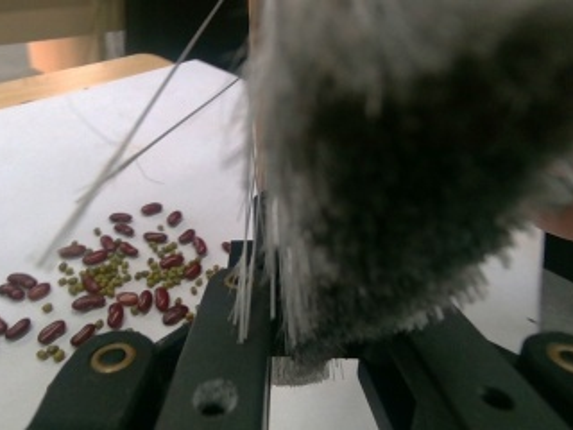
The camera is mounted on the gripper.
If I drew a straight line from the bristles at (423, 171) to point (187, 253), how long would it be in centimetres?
24.2 centimeters
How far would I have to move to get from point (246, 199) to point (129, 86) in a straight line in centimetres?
25.3 centimeters
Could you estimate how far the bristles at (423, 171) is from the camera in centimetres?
4.8 centimeters
